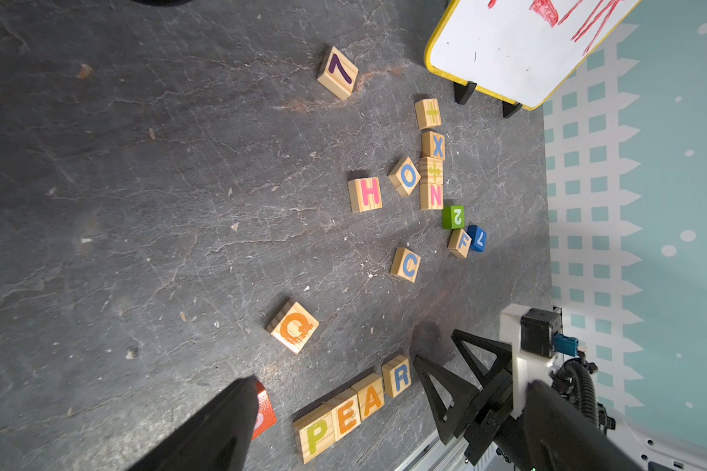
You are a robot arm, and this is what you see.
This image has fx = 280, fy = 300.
**What's the distance between the gripper's fingertips and the block at (339, 71)? Reply in plain English.**
approx 25.4 centimeters

